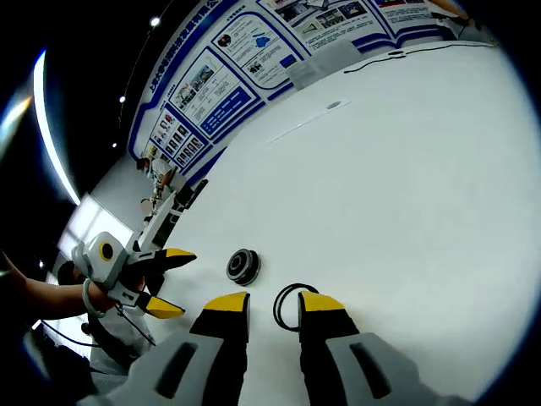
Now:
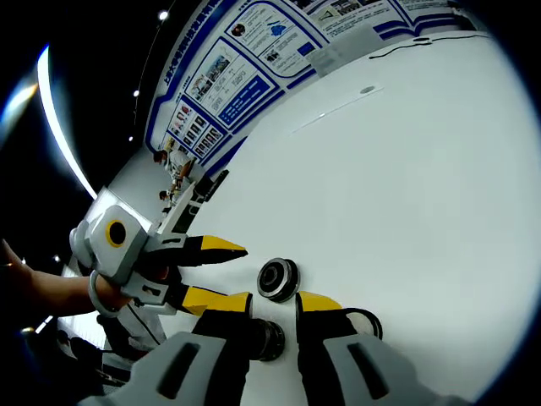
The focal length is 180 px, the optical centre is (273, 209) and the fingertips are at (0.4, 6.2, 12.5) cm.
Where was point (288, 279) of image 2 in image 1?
[250, 264]
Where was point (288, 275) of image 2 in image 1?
[250, 261]
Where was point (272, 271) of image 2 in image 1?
[238, 259]
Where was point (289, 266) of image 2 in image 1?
[251, 255]
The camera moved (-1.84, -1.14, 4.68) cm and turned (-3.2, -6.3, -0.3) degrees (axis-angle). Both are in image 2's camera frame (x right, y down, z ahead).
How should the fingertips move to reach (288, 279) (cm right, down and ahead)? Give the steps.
Same point in image 1: (250, 264)
Lens distortion: small
Without the rotation = (250, 264) rotated by (3.2, 6.3, 0.3) degrees = (270, 253)
Shift in y = 253 − 279 = -26 px
Pixels from centre = 253 − 209 = 44 px
Depth = (focal length × move down − pixels from centre × move ahead) ÷ shift = (180 × (-1.14) − 44 × 4.68) ÷ (-26) = (-205.2 − 205.92) ÷ (-26) = -411.12 ÷ (-26) = 15.8 cm
Right of the camera ≈ 1.4 cm
Down from the camera ≈ 6.5 cm
From the fingertips = (right, down, depth) − fingertips = (1.4, 6.5, 15.8) − (0.4, 6.2, 12.5) = (1.0, 0.3, 3.3) cm
Between the fingers? no
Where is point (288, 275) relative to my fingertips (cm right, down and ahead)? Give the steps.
Same point in image 1: (250, 261)
Lens distortion: small
Without the rotation = (250, 261) rotated by (3.2, 6.3, 0.3) degrees = (270, 250)
Shift in y = 250 − 275 = -25 px
Pixels from centre = 250 − 209 = 41 px
Depth = (focal length × move down − pixels from centre × move ahead) ÷ shift = (180 × (-1.14) − 41 × 4.68) ÷ (-25) = (-205.2 − 191.88) ÷ (-25) = -397.08 ÷ (-25) = 15.9 cm
Right of the camera ≈ 1.4 cm
Down from the camera ≈ 6.1 cm
From the fingertips = (right, down, depth) − fingertips = (1.4, 6.1, 15.9) − (0.4, 6.2, 12.5) = (1.0, -0.1, 3.4) cm
Between the fingers? no
